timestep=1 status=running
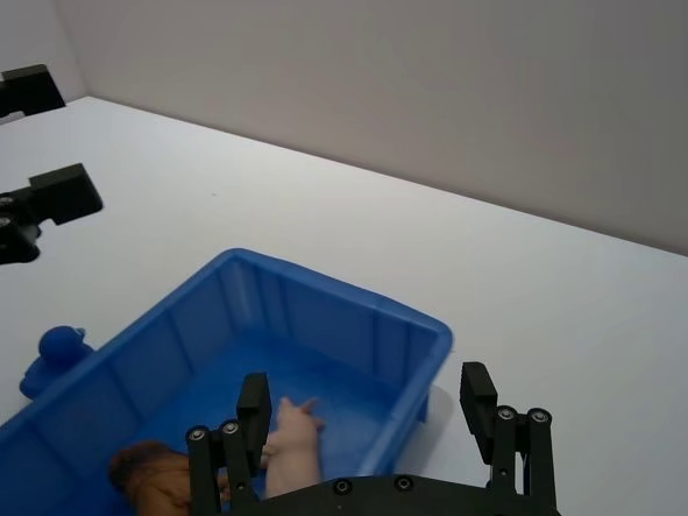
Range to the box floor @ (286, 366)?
340 millimetres
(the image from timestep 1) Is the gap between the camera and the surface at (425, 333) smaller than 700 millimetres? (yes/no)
Yes
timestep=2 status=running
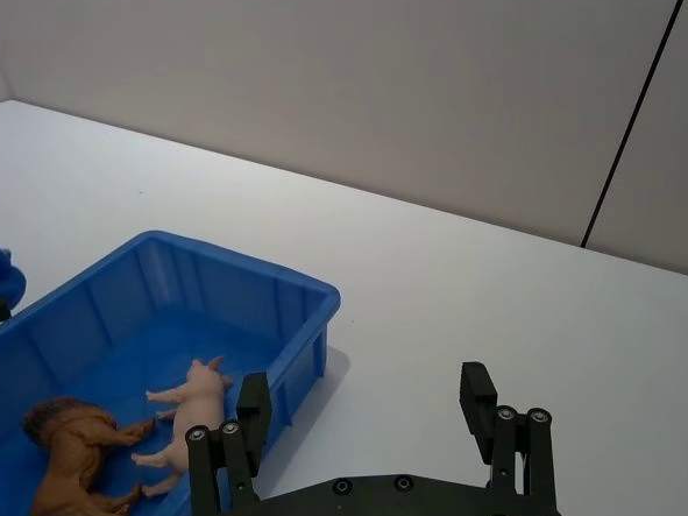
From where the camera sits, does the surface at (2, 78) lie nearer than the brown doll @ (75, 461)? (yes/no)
No
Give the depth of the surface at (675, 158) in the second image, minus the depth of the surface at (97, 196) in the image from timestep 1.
238 millimetres
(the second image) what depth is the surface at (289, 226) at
516 millimetres
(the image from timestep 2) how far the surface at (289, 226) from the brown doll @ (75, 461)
314 millimetres
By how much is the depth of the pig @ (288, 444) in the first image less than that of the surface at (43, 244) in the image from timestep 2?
219 millimetres
